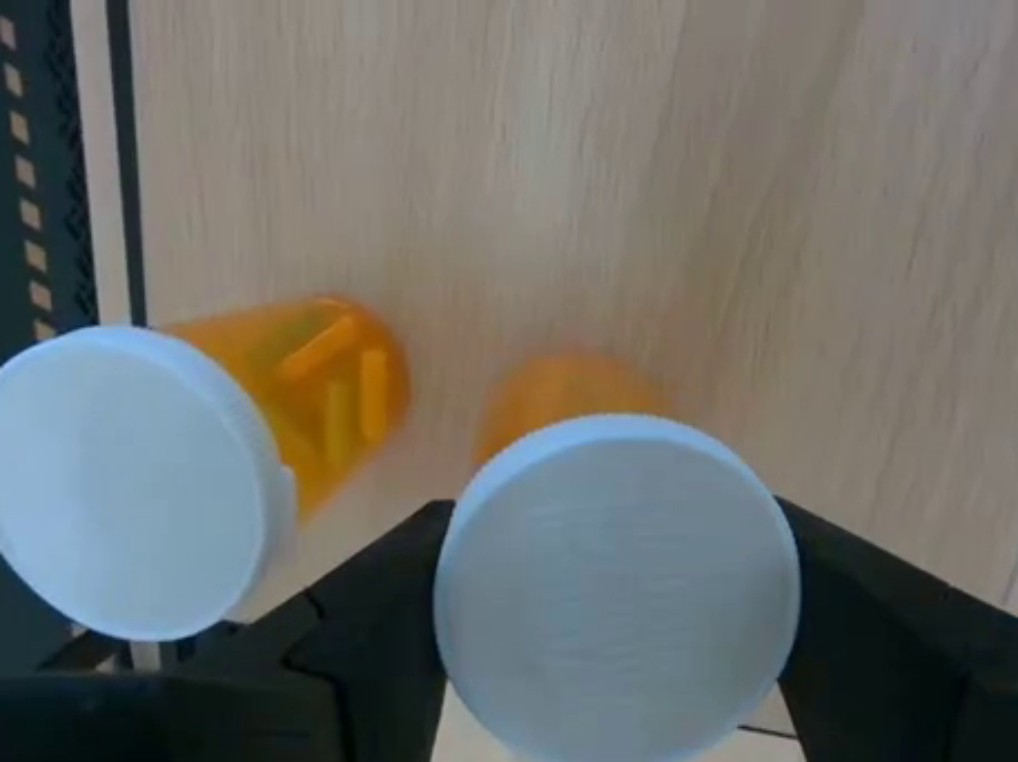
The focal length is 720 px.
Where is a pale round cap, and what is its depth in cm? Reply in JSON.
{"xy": [132, 482], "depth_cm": 9.2}
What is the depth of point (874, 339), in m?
0.140
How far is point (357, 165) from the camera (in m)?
0.146
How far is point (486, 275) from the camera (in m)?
0.148
